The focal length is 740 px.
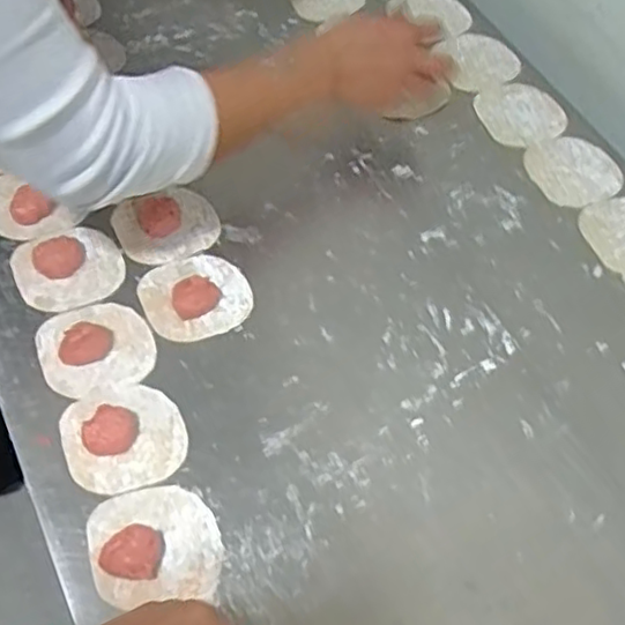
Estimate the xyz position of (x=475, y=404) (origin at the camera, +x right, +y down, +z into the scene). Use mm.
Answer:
(125, 71, 578)

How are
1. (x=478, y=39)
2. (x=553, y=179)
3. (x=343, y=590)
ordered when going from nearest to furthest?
1. (x=343, y=590)
2. (x=553, y=179)
3. (x=478, y=39)

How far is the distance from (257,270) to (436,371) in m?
0.169

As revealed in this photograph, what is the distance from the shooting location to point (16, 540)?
1.269 metres

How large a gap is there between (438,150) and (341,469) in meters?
0.339

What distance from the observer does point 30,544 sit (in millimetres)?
1273

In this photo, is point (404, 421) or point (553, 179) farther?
point (553, 179)

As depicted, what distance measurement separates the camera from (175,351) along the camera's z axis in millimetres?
573

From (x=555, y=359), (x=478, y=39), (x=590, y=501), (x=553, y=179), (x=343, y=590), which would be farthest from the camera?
(x=478, y=39)

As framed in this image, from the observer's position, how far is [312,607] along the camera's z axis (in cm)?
48.8

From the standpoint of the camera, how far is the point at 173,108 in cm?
49.7

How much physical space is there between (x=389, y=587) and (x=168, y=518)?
0.515 ft

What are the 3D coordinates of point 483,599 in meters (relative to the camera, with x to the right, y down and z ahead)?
(0.113, 0.191, 0.501)

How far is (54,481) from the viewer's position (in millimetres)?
512

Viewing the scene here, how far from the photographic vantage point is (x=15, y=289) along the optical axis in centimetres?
59.0

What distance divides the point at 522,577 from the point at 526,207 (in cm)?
33.3

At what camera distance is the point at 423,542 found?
0.519 metres

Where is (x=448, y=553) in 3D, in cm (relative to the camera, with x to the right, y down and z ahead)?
(9.3, 16.6, 51.6)

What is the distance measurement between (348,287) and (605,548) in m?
0.273

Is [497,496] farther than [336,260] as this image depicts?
No

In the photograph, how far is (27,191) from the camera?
618 mm

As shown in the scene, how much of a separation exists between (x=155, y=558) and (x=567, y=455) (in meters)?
0.308

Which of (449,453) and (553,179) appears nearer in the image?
(449,453)
